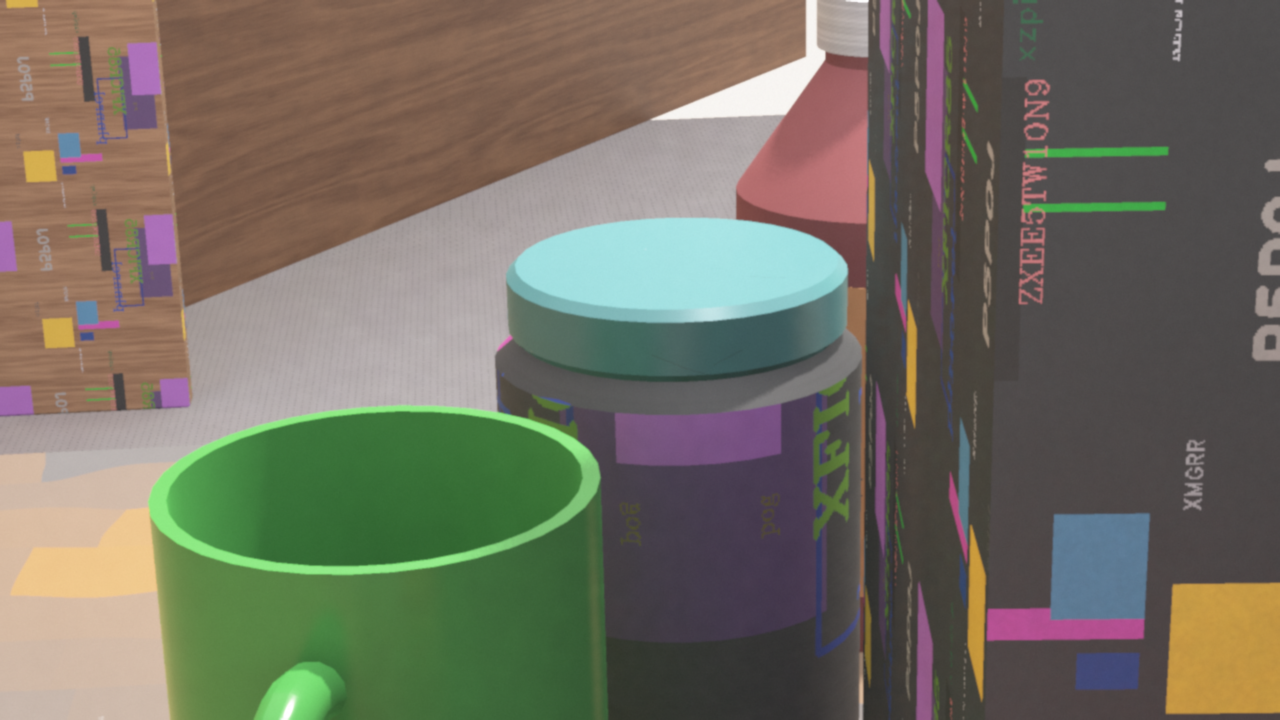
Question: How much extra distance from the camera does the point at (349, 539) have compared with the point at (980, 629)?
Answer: 175 mm.

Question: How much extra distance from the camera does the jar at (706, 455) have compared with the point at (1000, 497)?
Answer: 203 mm.

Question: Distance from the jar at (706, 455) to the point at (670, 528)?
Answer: 17 mm.

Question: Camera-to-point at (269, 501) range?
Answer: 428 mm.

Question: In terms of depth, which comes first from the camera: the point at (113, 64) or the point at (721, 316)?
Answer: The point at (721, 316).

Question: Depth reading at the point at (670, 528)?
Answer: 460 mm.

